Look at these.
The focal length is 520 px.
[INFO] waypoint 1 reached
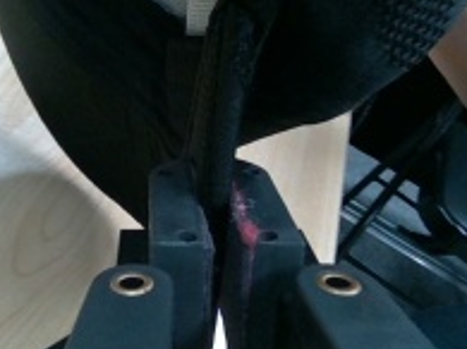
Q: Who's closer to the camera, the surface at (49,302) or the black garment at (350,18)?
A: the black garment at (350,18)
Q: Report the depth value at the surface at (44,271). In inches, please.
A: 8.3 inches
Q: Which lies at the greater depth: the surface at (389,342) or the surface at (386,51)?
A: the surface at (386,51)
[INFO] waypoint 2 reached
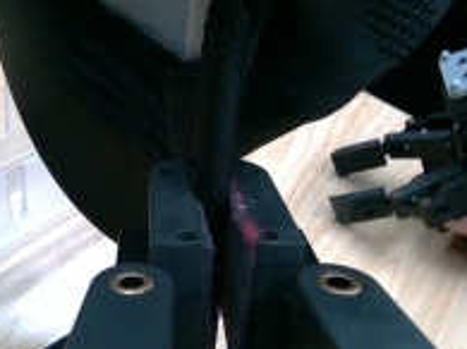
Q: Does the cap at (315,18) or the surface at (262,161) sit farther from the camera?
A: the surface at (262,161)
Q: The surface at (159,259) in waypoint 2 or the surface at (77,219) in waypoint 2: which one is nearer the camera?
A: the surface at (159,259) in waypoint 2
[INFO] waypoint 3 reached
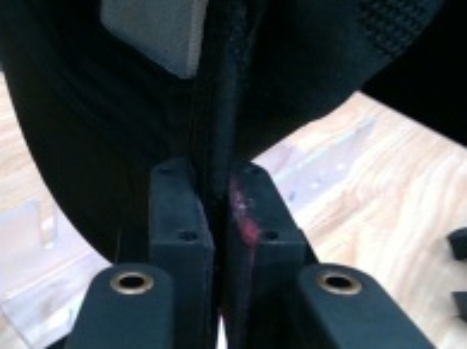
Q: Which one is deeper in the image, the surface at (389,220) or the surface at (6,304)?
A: the surface at (389,220)
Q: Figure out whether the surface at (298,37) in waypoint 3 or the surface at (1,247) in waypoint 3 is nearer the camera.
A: the surface at (298,37) in waypoint 3
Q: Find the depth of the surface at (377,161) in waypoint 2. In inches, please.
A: 17.3 inches
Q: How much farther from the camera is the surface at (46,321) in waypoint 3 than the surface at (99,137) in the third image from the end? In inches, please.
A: 4.3 inches
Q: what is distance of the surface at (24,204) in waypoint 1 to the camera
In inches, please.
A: 8.9 inches
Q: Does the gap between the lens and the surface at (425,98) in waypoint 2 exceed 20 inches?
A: yes
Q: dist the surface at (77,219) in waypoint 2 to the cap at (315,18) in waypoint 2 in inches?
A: 10.6 inches
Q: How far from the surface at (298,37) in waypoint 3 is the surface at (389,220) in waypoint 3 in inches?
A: 14.6 inches
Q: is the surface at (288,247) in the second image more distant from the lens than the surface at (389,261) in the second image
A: no
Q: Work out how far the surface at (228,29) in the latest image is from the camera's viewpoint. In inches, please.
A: 3.3 inches
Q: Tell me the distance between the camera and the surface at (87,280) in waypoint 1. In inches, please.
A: 8.6 inches
